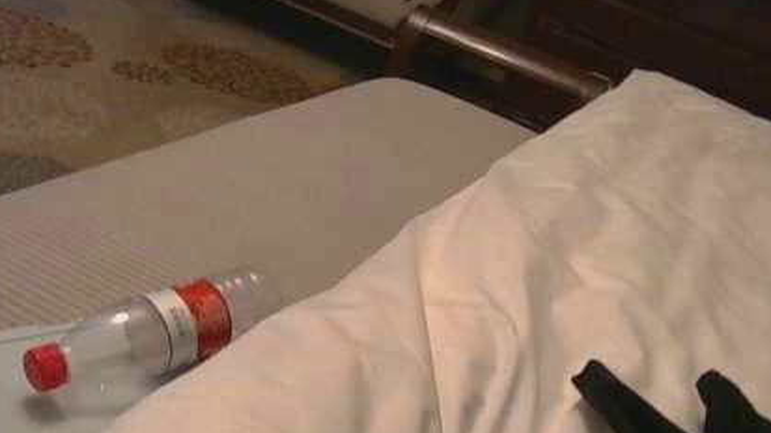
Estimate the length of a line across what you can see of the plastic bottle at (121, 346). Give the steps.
True size ≈ 20.6 cm
Endpoints: (28, 381), (273, 290)
Size in the image = sqrt((273 - 28)^2 + (381 - 290)^2) = 261 px
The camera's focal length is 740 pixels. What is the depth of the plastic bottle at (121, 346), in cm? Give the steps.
Distance from the camera = focal length * true size / size in the image = 740 * 20.6 / 261 = 58.4 cm
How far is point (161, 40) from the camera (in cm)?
268.4
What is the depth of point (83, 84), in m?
2.152
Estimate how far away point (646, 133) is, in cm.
106.6
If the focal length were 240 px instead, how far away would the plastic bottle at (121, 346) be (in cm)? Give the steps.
Distance from the camera = focal length * true size / size in the image = 240 * 20.6 / 261 = 18.9 cm
